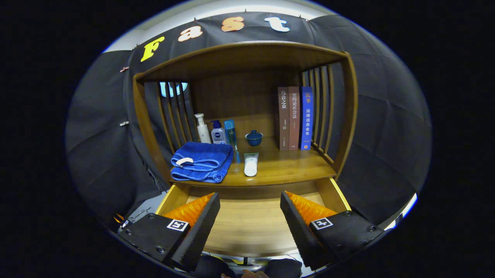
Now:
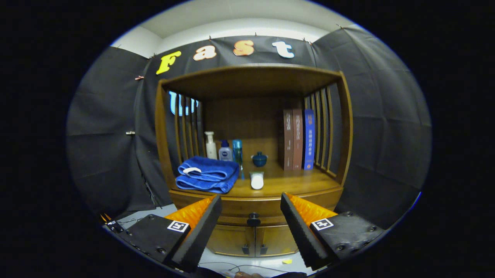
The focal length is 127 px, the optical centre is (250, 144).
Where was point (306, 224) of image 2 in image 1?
on the gripper
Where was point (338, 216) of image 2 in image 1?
on the gripper
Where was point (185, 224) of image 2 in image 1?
on the gripper
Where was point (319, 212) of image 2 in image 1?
on the gripper
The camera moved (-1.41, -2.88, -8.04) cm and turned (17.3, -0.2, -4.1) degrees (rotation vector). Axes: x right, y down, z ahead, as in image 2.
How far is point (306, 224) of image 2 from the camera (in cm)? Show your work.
Same point in image 1: it moves with the camera, so can't triangulate
Depth ~ 6.8 cm
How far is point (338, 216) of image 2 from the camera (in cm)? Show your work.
Same point in image 1: it moves with the camera, so can't triangulate
Depth ~ 5.9 cm
